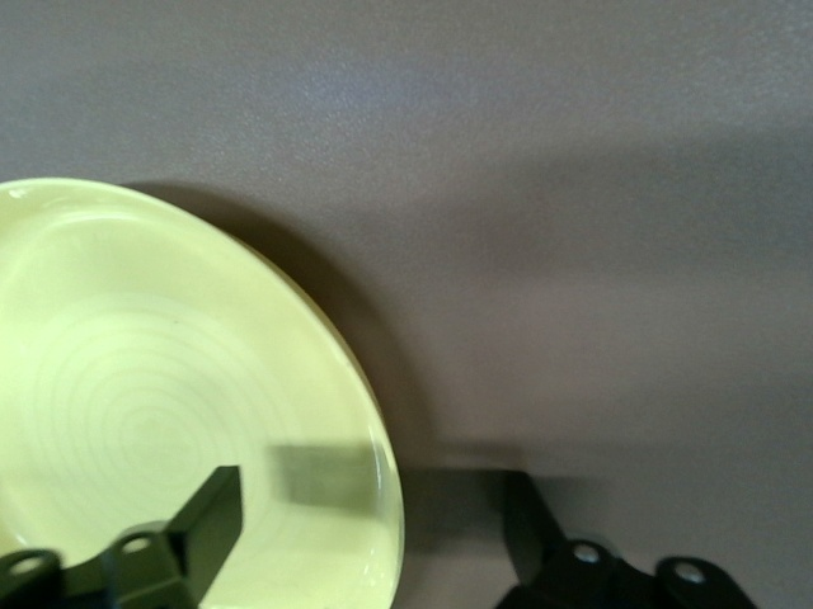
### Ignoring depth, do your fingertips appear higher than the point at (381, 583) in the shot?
yes

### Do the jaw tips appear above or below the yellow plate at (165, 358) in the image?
below

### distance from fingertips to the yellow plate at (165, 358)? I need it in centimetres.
7.9cm

